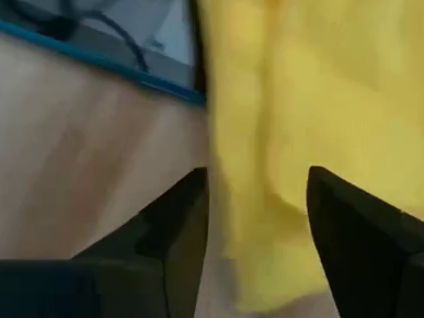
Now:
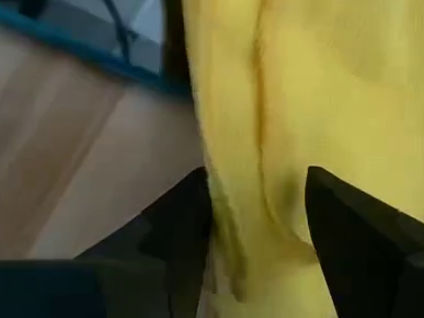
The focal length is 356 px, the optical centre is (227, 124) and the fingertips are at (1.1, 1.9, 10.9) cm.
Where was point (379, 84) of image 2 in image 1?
[374, 88]
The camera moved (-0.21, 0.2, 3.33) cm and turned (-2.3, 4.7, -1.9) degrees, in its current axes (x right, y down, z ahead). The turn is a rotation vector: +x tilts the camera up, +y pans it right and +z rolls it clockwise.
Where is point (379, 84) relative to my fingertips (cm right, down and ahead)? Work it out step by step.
Same point in image 1: (374, 88)
Lens distortion: small
Without the rotation = (374, 88) rotated by (2.3, -4.7, 1.9) degrees = (343, 79)
Disparity in x = 343 − 379 = -36 px
Pixels from centre = 343 − 227 = 116 px
Depth = (focal length × move right − pixels from centre × move ahead) / disparity = (356 × (-0.21) − 116 × 3.33) / (-36) = (-74.76 − 386.28) / (-36) = -461.04 / (-36) = 12.8 cm
Right of the camera = (x − centre x) × depth / focal length = (379 − 227) × 12.8 / 356 = 5.5 cm
Down from the camera = (y − centre y) × depth / focal length = (84 − 124) × 12.8 / 356 = -1.4 cm
From the fingertips = (right, down, depth) − fingertips = (5.5, -1.4, 12.8) − (1.1, 1.9, 10.9) = (4.4, -3.3, 1.9) cm
Between the fingers? no
